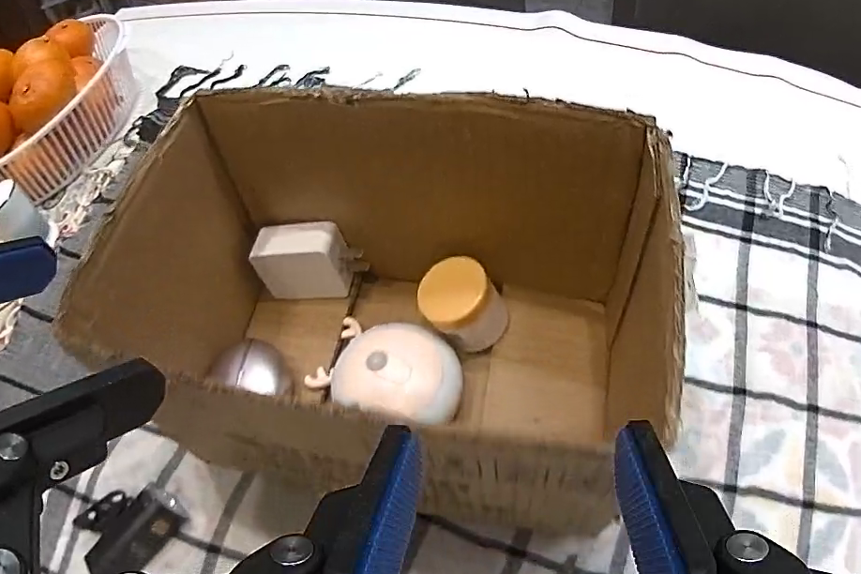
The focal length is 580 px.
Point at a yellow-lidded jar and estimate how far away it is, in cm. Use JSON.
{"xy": [460, 302], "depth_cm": 29.9}
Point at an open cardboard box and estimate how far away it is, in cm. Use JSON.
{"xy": [491, 481], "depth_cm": 19.3}
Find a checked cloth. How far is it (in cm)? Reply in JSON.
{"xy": [836, 396], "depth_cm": 32.1}
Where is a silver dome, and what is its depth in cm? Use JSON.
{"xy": [251, 370], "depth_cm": 28.5}
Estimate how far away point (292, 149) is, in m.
0.27
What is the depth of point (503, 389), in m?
0.32
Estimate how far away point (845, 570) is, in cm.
26.1
